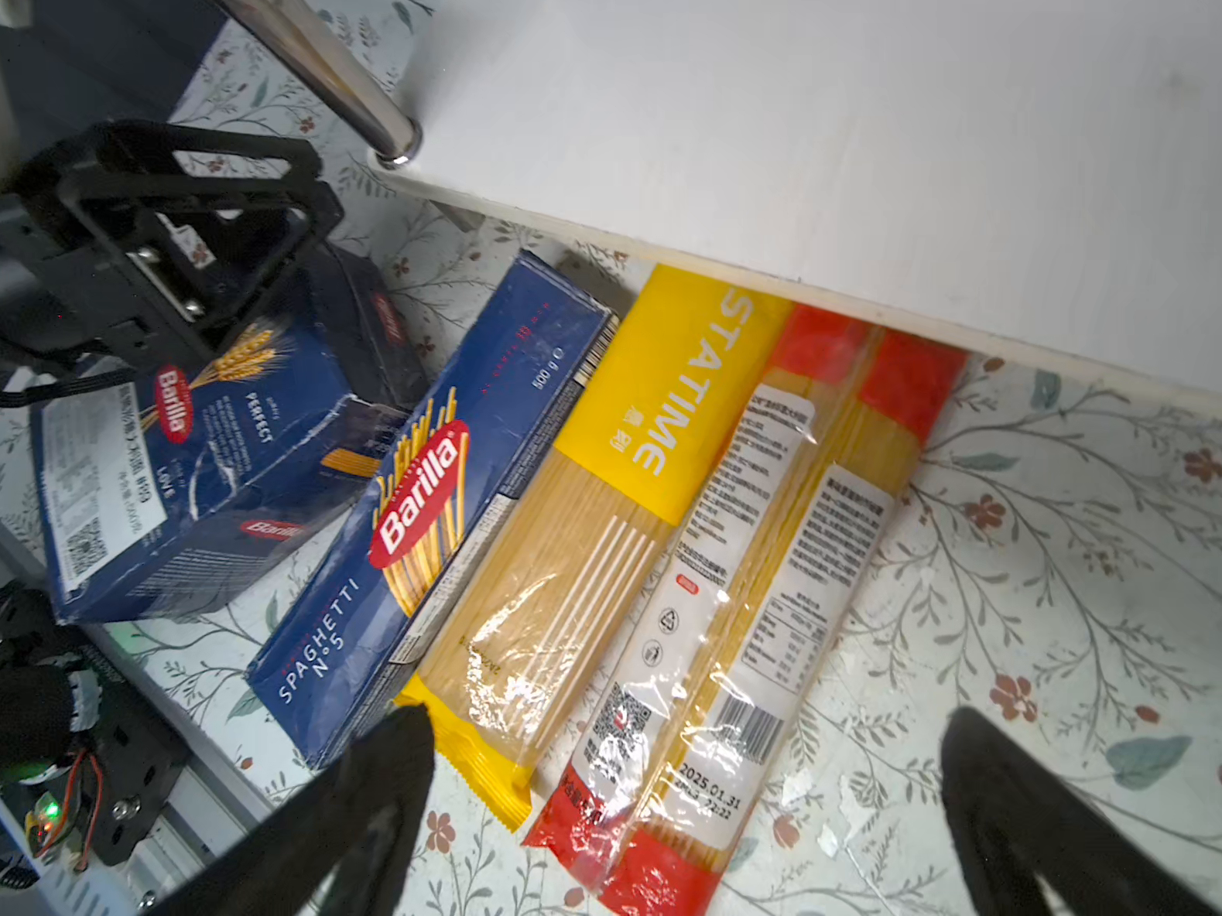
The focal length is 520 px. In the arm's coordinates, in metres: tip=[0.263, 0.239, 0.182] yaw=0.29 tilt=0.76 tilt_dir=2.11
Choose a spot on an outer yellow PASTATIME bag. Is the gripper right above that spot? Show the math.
Outer yellow PASTATIME bag: at (561, 575)
Where the gripper would land: (758, 651)
Gap right in the image ≈ -0.096 m
Gap up in the image ≈ 0.032 m
Image right, in the arm's axes = (cos(yaw), sin(yaw)) = (cos(0.29), sin(0.29)) = (0.958, 0.286)
Image up, in the arm's axes = (-sin(yaw), cos(yaw)) = (-0.286, 0.958)
Move = gap right × image right + gap up × image up = -0.096 × (0.958, 0.286) + 0.032 × (-0.286, 0.958) = (-0.101, 0.003) m
Target = tip + move = (0.263, 0.239) + (-0.101, 0.003) = (0.162, 0.242) m
Distance to move = √((-0.101)² + 0.003²) = 0.101 m
Lined up (within 0.02 m)? 0.101 ≥ 0.02, so no
